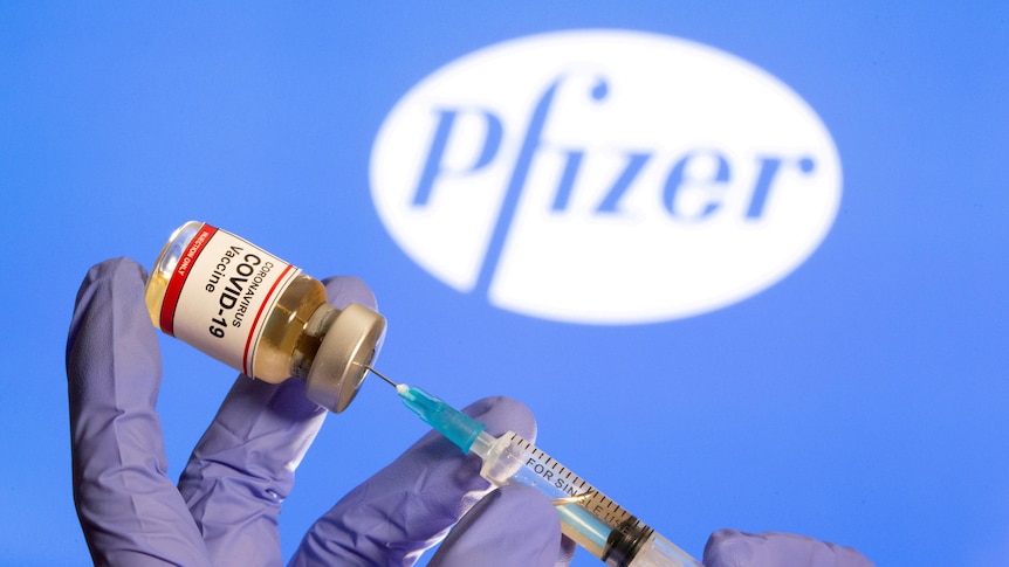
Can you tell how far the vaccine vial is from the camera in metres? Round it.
0.25 m
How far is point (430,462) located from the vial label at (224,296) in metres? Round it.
0.06 m
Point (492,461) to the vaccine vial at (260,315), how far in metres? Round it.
0.05 m
